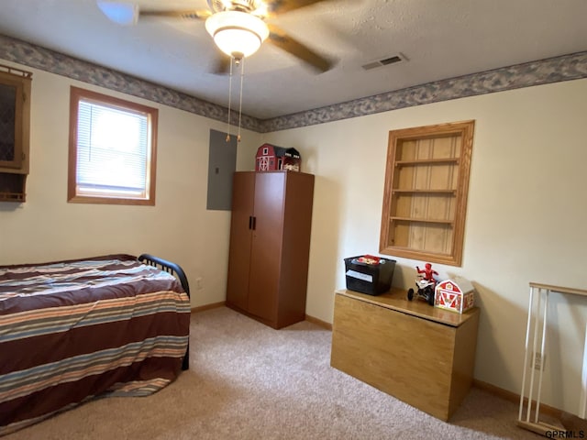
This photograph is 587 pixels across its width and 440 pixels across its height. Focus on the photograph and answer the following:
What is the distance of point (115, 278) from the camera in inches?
87.1

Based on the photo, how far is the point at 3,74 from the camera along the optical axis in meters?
2.09

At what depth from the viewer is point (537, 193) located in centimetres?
213

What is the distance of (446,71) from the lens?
2371mm

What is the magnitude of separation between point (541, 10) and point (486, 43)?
1.13 feet

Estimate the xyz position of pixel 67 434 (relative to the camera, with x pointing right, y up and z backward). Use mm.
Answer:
(-1210, -1151, -1632)

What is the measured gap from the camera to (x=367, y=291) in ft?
8.25

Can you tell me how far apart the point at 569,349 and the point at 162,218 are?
3.51 metres

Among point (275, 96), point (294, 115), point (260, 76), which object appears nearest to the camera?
point (260, 76)

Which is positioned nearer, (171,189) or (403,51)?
(403,51)

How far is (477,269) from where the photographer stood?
7.80 ft

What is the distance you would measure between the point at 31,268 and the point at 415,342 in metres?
2.85

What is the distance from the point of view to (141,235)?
3.04 meters

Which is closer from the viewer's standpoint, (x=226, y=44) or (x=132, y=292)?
(x=226, y=44)

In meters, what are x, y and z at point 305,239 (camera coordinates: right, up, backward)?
(0.14, -0.22, -3.45)

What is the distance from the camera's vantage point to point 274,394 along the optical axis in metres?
2.11

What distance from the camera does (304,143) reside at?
3.58 meters

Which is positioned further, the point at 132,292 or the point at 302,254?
the point at 302,254

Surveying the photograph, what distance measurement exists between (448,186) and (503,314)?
3.50 feet

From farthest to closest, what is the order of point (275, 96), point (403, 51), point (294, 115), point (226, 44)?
point (294, 115), point (275, 96), point (403, 51), point (226, 44)

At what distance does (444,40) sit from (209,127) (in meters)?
2.47

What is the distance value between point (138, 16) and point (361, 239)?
8.06 feet

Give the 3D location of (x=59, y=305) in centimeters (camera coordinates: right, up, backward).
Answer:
(-135, -49, -176)
